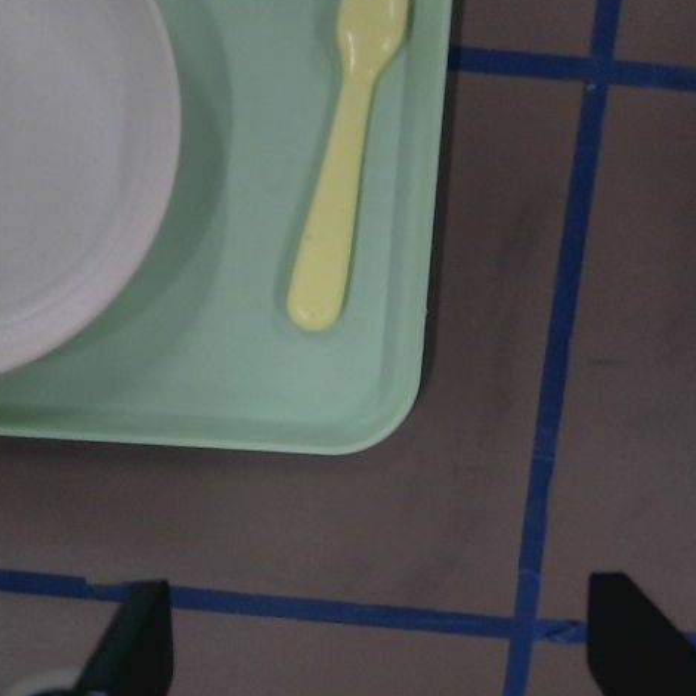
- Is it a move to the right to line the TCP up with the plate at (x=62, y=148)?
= No.
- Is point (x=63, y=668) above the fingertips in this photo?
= No.
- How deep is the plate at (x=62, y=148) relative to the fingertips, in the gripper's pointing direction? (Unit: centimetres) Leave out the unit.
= 12.6
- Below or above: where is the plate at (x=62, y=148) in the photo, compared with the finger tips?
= Above.
